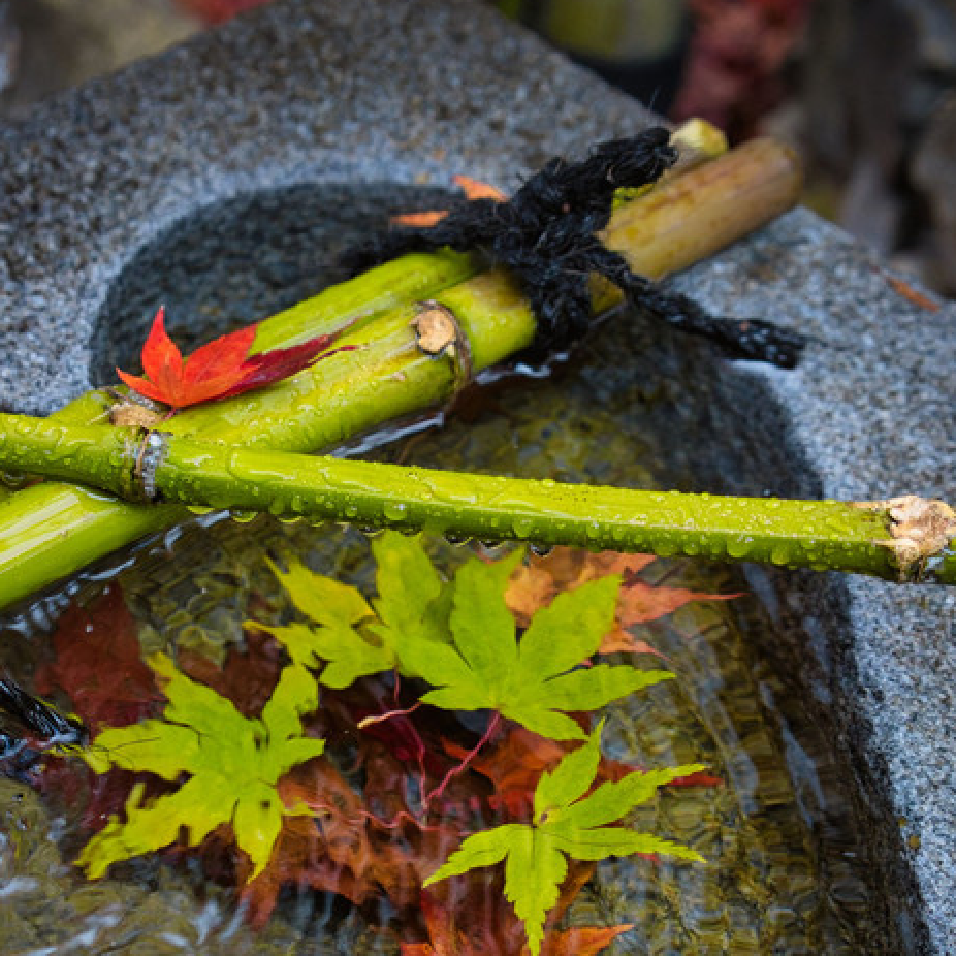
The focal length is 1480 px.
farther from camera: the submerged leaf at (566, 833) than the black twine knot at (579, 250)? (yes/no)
No
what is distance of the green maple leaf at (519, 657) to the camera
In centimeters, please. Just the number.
33.3
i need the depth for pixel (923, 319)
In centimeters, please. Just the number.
42.1
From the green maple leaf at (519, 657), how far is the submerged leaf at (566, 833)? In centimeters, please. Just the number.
4.2
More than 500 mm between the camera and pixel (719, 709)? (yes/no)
No
